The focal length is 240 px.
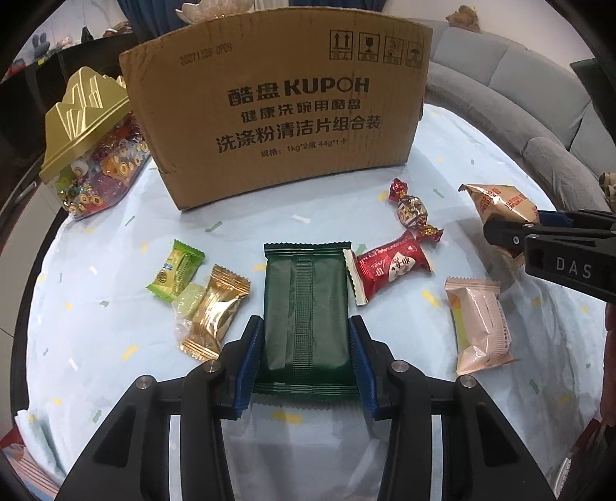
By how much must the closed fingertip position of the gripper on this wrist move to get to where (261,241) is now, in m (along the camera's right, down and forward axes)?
(-0.031, -0.049, 0.038)

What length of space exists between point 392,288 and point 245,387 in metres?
0.108

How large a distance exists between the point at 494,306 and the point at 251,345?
133mm

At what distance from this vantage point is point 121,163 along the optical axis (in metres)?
0.207

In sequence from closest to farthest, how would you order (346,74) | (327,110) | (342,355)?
1. (342,355)
2. (346,74)
3. (327,110)

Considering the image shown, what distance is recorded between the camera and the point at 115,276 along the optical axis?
6.12 inches

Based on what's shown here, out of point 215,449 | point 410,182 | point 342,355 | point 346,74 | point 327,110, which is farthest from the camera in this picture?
point 410,182

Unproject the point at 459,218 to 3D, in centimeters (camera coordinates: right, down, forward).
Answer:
(13.7, -3.9, 17.6)

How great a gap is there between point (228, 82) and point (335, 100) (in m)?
0.079

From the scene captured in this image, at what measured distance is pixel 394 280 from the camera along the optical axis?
14.6cm

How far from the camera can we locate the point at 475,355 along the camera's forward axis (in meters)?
0.094

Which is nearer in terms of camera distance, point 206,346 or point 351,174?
point 206,346

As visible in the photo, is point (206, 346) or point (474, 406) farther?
point (206, 346)

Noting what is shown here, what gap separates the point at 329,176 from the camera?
0.208 m

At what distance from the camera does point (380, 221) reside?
0.577 feet

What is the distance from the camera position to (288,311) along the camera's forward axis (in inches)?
4.67

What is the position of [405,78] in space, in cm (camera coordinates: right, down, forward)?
(8.0, -14.7, 13.5)

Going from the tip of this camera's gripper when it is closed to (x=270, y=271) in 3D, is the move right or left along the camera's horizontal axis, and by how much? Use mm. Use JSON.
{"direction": "left", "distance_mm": 19}

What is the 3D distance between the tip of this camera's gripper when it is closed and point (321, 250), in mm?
43

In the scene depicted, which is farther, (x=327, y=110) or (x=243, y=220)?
(x=243, y=220)

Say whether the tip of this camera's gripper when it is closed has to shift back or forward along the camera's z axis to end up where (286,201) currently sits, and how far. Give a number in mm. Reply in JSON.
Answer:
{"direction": "forward", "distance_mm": 61}

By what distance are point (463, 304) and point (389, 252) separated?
0.186 feet

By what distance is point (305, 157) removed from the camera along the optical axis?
7.25 inches

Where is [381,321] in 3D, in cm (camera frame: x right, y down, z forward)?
(4.5, 3.5, 13.1)

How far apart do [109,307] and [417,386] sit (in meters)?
0.207

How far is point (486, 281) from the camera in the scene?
119 millimetres

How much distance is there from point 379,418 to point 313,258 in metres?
0.093
